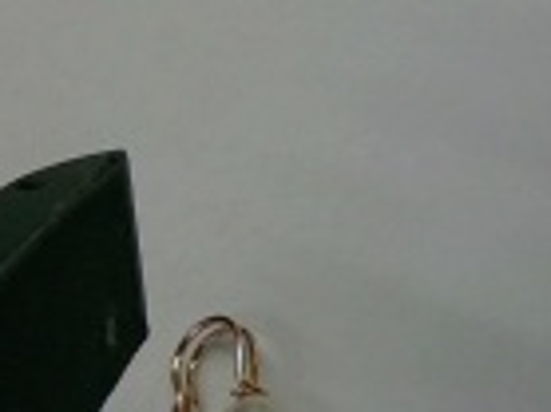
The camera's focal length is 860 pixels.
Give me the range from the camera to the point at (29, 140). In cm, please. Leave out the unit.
18.5
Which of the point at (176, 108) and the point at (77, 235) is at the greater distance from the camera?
point at (176, 108)
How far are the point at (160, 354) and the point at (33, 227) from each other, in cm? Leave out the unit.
7.8
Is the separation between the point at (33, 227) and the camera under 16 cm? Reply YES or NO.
YES
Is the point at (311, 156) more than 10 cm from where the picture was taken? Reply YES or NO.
YES
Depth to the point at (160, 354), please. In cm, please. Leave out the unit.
15.3
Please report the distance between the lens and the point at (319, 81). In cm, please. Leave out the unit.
17.8
